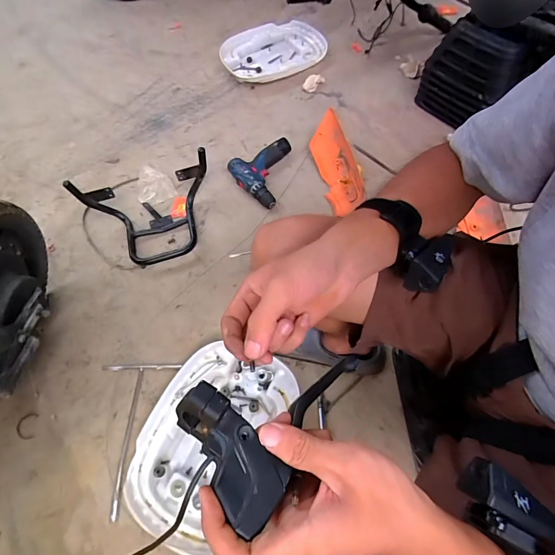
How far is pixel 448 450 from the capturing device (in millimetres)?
425

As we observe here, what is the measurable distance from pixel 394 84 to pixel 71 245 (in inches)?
43.20

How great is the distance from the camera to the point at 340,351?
68.5cm

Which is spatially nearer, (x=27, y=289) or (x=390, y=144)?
(x=27, y=289)

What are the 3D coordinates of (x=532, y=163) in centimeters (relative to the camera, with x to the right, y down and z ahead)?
(21.6, -9.7, 29.7)

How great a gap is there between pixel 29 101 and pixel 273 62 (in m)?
0.85

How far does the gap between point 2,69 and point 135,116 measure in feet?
2.11

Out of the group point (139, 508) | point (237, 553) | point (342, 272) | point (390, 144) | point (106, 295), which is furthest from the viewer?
point (390, 144)

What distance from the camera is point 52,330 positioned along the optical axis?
0.82m

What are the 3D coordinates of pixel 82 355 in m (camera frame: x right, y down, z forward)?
(-0.437, 0.175, 0.784)

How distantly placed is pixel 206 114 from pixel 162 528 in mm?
1105

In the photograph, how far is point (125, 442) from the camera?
69.8cm

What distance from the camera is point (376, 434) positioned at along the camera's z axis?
678mm

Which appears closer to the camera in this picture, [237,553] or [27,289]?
[237,553]

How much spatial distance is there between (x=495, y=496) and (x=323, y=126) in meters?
0.95

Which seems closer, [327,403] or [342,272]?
[342,272]

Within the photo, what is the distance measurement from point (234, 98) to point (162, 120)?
0.25 meters

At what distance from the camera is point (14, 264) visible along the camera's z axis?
2.201 ft

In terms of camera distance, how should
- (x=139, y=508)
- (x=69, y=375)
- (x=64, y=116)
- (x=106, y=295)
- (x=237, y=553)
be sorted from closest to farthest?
(x=237, y=553) → (x=139, y=508) → (x=69, y=375) → (x=106, y=295) → (x=64, y=116)

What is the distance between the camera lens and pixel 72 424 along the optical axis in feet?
2.35

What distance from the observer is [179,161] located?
1.07m

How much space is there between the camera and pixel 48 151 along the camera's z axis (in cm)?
109.2

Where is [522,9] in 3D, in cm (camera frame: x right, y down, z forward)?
(59.3, -65.0, 84.9)
